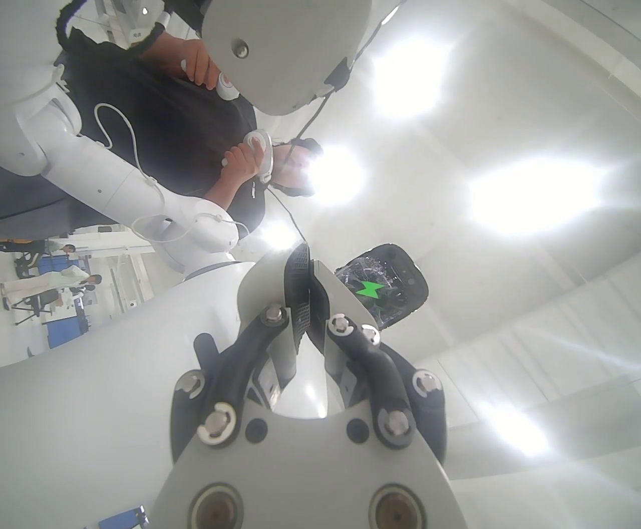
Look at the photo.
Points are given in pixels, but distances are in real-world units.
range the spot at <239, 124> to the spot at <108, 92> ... 36 centimetres.
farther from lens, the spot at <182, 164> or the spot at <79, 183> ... The spot at <182, 164>.
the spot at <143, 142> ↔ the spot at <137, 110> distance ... 8 centimetres.
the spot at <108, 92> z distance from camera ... 61 centimetres.
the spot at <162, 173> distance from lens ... 71 centimetres.
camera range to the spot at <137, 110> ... 64 centimetres.
